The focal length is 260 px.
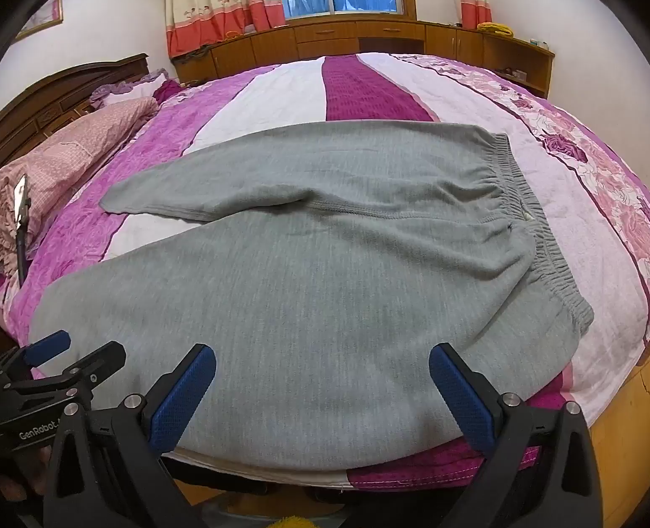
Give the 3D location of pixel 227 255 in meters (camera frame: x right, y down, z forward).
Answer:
(-0.080, -0.007, 0.204)

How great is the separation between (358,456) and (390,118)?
424 mm

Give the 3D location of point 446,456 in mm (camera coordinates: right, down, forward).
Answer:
(75, 117, 113)

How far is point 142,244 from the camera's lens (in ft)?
0.790

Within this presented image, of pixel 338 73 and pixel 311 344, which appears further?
pixel 338 73

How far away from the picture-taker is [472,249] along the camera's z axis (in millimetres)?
175

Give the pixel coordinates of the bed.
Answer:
[608, 367]

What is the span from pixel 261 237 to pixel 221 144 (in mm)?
272

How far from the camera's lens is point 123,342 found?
16.2 cm

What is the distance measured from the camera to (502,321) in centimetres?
14.1

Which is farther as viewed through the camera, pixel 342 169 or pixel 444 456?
pixel 342 169

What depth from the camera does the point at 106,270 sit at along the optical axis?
0.721ft

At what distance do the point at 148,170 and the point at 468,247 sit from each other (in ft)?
1.737

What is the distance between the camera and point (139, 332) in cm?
16.8

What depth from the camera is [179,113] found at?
693 mm

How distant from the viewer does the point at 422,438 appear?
0.111m

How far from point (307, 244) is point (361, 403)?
122 millimetres

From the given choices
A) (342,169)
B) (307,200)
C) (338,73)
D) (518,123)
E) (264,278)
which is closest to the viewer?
(264,278)
